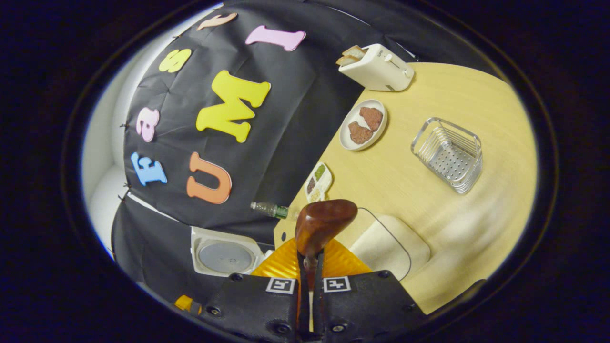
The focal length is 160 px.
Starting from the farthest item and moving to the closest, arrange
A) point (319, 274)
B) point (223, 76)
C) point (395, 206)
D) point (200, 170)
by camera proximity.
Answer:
point (200, 170)
point (223, 76)
point (395, 206)
point (319, 274)

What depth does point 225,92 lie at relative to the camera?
23.13 inches

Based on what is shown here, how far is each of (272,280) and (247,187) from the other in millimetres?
878

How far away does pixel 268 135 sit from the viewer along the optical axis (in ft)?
2.418

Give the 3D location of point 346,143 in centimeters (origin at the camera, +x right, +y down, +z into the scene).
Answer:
(14.6, -12.4, 52.2)

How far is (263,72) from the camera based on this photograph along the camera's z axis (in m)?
0.557

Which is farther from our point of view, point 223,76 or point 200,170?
point 200,170

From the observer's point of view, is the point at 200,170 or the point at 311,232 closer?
the point at 311,232

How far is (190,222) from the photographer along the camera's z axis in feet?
2.977

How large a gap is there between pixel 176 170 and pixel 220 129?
47.6cm

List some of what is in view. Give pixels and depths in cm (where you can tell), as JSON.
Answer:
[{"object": "counter", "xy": [429, 95]}, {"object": "orange mat", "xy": [343, 262], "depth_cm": 8.9}]

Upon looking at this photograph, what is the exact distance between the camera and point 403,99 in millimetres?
339

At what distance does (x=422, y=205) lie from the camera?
0.753 ft

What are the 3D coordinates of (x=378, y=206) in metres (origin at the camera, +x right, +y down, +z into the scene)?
(0.179, 0.091, 0.337)

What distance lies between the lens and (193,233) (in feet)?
1.031

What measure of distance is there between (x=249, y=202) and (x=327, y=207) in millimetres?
942

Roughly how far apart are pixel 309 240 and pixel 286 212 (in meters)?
0.604

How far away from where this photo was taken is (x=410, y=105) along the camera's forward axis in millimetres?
313
